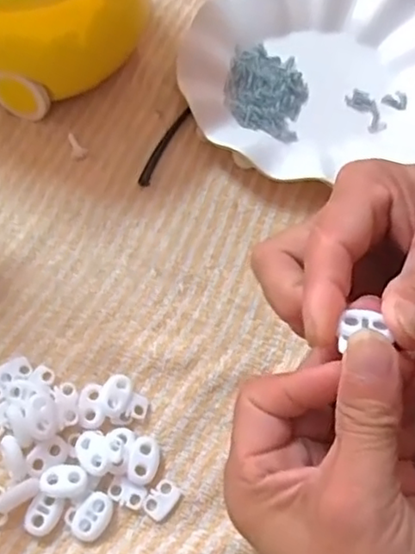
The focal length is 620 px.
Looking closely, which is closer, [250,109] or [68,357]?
[68,357]

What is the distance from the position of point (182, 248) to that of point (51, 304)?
82 millimetres

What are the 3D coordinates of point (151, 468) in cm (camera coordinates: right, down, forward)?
(-2.8, 9.2, 30.4)

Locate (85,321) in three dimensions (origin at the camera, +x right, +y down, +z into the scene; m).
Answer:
(-0.068, 0.024, 0.342)

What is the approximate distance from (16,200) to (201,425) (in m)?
0.176

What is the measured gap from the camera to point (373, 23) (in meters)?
0.441

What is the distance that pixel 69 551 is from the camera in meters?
0.287

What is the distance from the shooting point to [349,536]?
0.206 m

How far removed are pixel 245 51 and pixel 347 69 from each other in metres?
0.071

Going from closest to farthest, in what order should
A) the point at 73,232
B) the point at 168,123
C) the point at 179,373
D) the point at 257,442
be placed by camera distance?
the point at 257,442 → the point at 179,373 → the point at 73,232 → the point at 168,123

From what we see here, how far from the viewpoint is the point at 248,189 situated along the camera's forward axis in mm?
383

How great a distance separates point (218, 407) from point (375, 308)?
11.3 centimetres

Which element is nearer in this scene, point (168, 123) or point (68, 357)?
point (68, 357)

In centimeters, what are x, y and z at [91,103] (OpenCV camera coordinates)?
(-7.9, -11.8, 41.3)

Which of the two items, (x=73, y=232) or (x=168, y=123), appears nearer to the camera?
(x=73, y=232)

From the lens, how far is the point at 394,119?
1.370ft

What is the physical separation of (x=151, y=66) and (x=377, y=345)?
288mm

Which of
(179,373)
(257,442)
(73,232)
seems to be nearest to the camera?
(257,442)

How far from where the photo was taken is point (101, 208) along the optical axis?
37.3cm

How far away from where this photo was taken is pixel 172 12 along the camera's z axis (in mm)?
456

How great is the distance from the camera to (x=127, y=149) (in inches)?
15.72

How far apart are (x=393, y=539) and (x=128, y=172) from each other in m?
0.262

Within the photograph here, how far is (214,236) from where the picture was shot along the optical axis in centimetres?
36.9
